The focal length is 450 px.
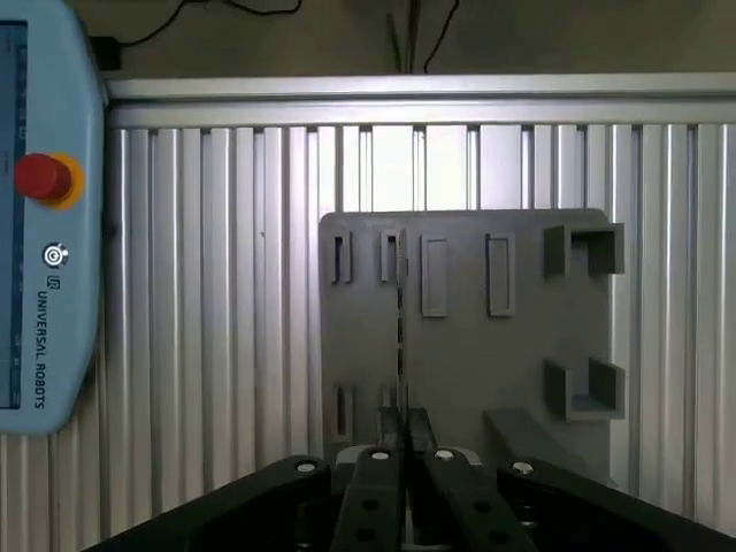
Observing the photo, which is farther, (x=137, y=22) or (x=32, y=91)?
(x=137, y=22)

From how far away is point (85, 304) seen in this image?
29.9 centimetres

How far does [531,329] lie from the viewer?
0.322 m

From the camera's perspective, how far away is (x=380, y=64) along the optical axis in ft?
3.794

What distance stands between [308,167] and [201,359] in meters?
0.164

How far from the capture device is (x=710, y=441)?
1.079 ft

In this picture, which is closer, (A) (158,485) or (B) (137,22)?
(A) (158,485)

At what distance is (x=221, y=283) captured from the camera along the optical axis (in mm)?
336

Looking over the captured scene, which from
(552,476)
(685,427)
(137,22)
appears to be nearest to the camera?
(552,476)

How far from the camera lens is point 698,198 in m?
0.329

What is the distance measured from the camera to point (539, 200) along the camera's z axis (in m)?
0.330

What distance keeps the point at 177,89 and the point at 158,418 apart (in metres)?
0.247

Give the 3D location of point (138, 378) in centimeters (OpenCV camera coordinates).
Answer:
(-17.2, 7.4, 33.8)

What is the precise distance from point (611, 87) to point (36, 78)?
0.400m

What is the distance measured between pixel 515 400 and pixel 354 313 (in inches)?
5.17

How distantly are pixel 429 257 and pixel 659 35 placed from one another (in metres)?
1.231

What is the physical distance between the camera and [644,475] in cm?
33.0

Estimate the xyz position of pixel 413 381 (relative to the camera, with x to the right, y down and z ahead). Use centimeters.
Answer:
(3.3, 7.2, 32.6)

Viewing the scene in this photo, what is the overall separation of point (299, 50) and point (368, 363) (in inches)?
42.79

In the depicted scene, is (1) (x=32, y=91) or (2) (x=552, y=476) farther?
(1) (x=32, y=91)

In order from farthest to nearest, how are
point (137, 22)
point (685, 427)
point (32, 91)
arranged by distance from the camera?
1. point (137, 22)
2. point (685, 427)
3. point (32, 91)

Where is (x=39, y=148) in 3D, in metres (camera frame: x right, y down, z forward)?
(-0.219, -0.088, 0.299)

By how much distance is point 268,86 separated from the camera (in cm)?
33.2
